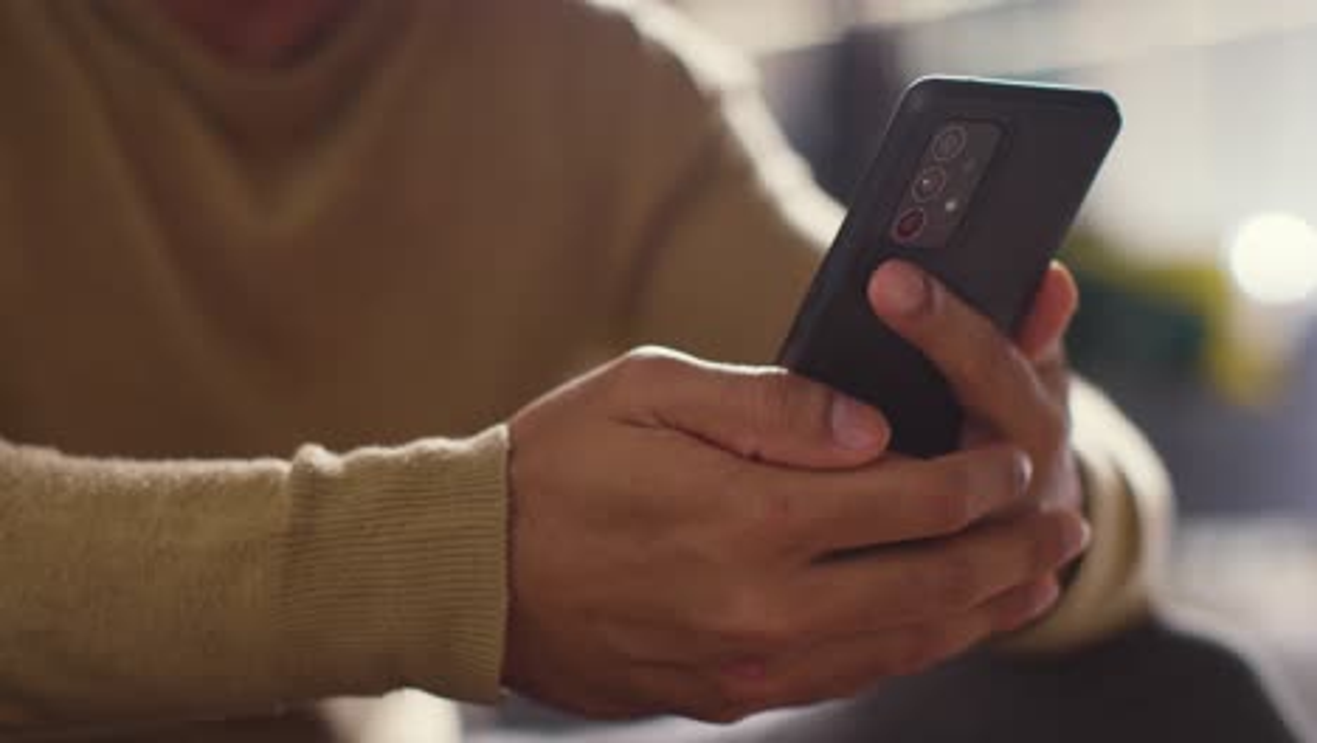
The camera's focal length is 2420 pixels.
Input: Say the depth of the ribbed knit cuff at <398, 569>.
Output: around 687 mm
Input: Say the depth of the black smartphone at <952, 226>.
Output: around 708 mm
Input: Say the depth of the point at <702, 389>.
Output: around 682 mm
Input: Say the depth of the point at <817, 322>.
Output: around 699 mm
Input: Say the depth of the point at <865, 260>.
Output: around 694 mm
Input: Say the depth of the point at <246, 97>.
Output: around 933 mm
